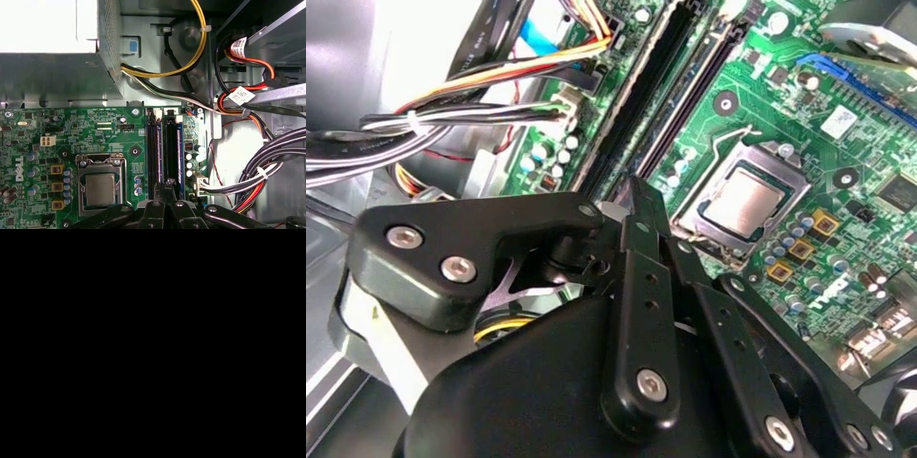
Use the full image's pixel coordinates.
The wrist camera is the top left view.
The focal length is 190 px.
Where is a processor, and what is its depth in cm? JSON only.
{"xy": [99, 189], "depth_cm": 19.8}
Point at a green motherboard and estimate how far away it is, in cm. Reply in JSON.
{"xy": [72, 129], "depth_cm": 20.3}
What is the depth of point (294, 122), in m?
0.173
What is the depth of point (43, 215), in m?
0.197
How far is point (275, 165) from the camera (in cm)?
16.4
